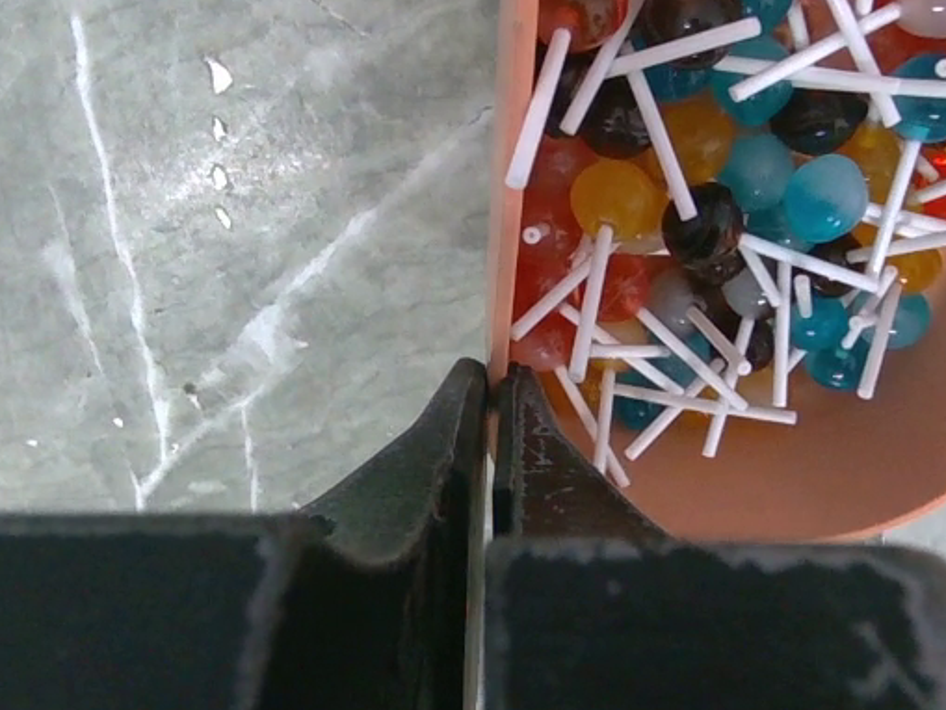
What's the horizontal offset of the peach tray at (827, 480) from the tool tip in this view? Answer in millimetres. right by 64
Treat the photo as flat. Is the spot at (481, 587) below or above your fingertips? below
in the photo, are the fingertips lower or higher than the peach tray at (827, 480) higher
